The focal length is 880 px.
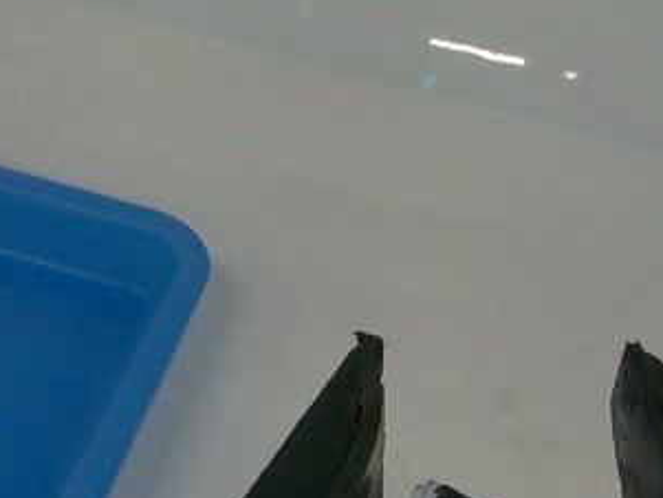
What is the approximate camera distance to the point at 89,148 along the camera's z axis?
0.484m

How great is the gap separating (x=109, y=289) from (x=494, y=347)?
18.2 centimetres

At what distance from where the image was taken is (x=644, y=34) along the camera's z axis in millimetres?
584

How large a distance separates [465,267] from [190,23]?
270mm

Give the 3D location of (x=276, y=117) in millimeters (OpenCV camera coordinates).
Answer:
(-33, -81, 544)

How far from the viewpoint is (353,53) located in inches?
23.69

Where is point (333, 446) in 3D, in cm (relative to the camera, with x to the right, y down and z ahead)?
(0.0, 1.8, 8.3)

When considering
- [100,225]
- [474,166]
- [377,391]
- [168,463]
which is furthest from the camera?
[474,166]

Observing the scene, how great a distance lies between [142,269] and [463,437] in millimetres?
160

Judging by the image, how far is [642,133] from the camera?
1.973ft

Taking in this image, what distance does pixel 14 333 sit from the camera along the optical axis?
379 millimetres

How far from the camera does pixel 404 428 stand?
0.385 meters

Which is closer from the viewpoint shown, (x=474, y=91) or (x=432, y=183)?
(x=432, y=183)

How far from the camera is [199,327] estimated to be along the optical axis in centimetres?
40.3

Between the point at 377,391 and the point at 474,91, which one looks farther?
the point at 474,91

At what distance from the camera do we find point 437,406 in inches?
15.61
